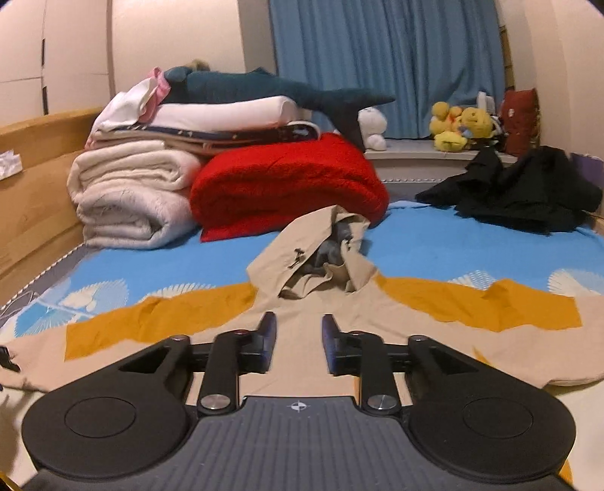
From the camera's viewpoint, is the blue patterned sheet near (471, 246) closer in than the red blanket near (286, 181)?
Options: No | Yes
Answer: Yes
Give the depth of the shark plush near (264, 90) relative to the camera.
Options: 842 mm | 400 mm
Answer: 842 mm
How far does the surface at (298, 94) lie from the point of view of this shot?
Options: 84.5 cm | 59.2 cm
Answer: 84.5 cm
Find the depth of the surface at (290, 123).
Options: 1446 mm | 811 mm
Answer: 811 mm
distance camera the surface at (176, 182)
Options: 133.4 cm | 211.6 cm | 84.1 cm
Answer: 84.1 cm
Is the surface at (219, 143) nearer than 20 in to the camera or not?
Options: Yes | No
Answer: No
